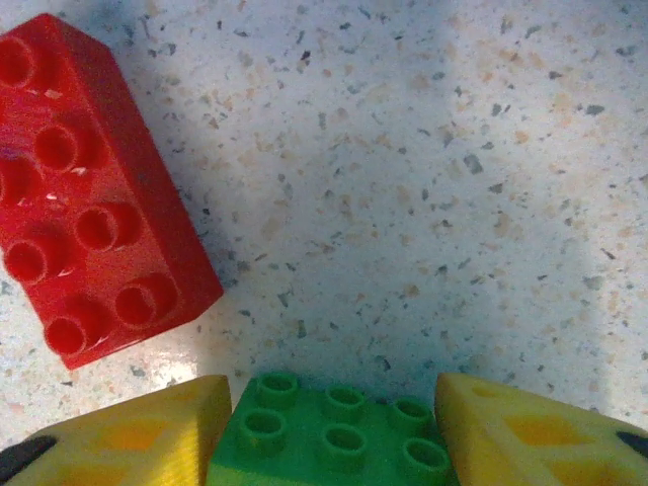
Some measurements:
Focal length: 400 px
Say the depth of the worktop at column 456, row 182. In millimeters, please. Estimated at 91 millimeters.
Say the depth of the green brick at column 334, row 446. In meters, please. Around 0.072 meters.
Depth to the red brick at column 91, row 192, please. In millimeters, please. Somewhere near 76 millimeters.
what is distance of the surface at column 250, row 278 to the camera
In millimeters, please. About 97 millimeters.
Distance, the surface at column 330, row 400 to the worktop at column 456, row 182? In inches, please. They're about 2.2 inches apart.
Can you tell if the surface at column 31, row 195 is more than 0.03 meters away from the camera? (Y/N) Y.
